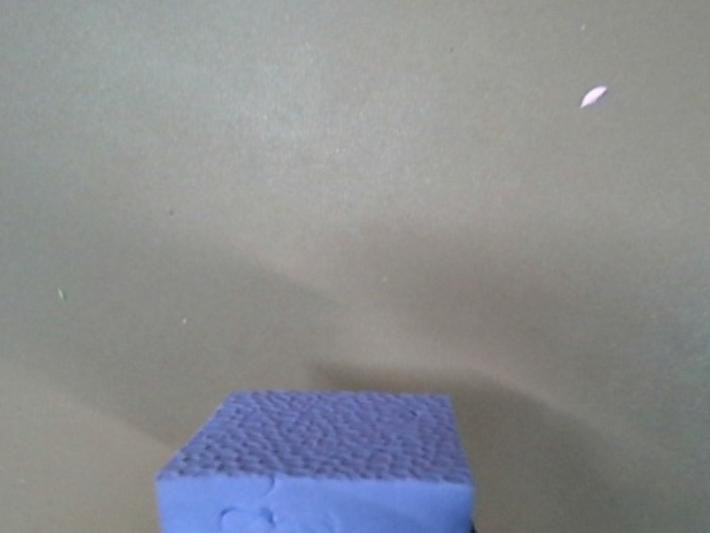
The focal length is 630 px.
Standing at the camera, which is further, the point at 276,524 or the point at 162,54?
the point at 162,54

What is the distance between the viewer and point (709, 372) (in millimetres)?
212

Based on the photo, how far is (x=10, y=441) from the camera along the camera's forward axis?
0.839 feet

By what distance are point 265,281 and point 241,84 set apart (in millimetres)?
71

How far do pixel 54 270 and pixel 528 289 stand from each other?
0.591ft

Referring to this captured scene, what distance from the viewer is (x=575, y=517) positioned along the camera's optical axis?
22.3 centimetres

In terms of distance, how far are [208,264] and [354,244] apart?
55 millimetres

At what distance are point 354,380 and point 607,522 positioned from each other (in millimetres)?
107

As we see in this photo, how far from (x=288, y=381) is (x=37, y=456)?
11.2cm

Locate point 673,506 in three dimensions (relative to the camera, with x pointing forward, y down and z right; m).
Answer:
(0.217, 0.087, 0.116)

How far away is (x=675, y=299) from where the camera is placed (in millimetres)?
211

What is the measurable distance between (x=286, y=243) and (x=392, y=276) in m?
0.041

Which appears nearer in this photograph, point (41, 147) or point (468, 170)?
point (468, 170)

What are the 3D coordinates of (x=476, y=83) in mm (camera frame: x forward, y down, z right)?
(215, -62, 41)

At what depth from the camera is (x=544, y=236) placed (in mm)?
216

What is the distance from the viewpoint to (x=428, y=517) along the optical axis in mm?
109

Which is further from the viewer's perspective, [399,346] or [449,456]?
[399,346]

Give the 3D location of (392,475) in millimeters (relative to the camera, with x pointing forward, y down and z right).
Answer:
(112, 38, 7)

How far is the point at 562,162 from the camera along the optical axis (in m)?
0.213

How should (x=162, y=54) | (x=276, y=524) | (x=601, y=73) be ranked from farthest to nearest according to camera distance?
(x=162, y=54) > (x=601, y=73) > (x=276, y=524)

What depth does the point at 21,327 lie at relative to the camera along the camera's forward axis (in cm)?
25.0

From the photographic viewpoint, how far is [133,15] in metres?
0.231

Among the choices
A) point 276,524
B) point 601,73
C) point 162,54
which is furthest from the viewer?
point 162,54
